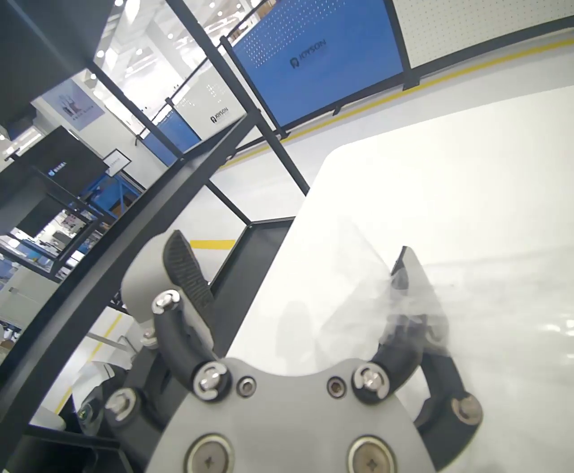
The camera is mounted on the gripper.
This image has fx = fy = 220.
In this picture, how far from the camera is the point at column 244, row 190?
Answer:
Around 7.1 ft
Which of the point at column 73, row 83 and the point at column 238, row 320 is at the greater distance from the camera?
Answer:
The point at column 73, row 83
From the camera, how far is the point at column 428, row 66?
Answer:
Around 5.1 ft
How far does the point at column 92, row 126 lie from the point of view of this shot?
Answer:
Around 10.0 ft
